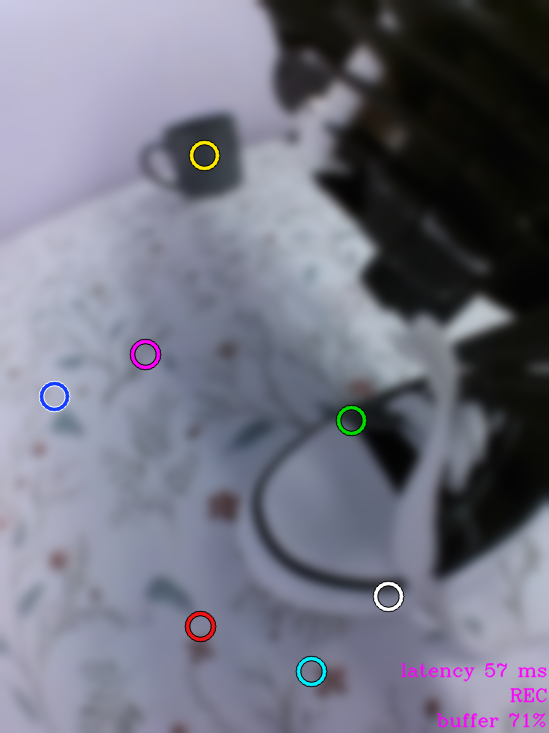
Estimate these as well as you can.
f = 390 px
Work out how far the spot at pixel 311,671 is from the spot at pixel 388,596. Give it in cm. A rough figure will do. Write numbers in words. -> five centimetres
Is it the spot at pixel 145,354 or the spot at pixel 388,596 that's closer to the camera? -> the spot at pixel 388,596
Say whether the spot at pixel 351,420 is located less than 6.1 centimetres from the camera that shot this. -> nope
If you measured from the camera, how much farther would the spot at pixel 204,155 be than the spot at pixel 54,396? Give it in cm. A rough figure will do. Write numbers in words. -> fifteen centimetres
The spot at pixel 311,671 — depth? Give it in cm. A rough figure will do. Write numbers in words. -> twelve centimetres
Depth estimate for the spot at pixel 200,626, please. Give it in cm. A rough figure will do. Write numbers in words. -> fourteen centimetres
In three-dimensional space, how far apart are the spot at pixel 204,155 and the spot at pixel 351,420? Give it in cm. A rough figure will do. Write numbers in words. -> thirty-seven centimetres
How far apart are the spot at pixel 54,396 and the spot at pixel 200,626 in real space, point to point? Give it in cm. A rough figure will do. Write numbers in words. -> eighteen centimetres
